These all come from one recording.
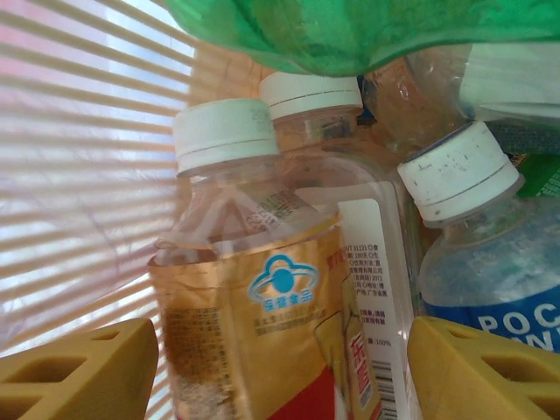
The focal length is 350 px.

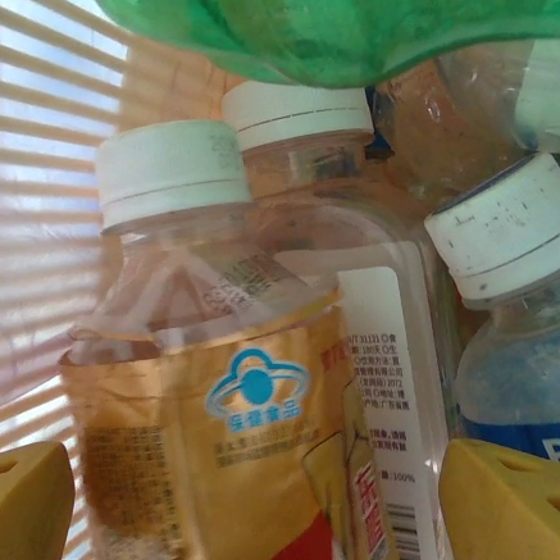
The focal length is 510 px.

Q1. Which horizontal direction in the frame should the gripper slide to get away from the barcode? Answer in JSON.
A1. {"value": "left"}

